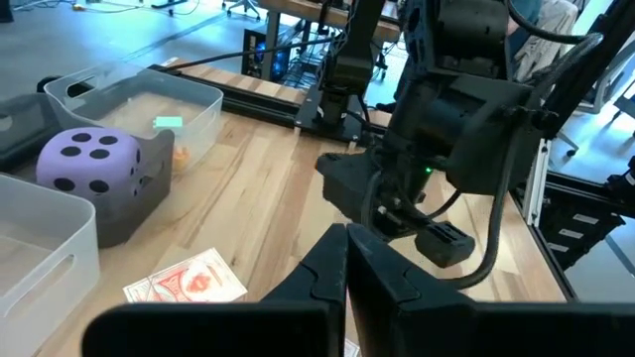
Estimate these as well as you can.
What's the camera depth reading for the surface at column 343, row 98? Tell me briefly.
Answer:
Depth: 0.577 m.
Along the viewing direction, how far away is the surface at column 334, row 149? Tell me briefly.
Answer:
Approximately 0.587 m.
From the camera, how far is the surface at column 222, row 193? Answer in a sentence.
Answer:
It's about 0.439 m away.
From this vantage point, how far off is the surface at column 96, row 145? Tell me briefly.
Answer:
Roughly 0.333 m from the viewpoint.
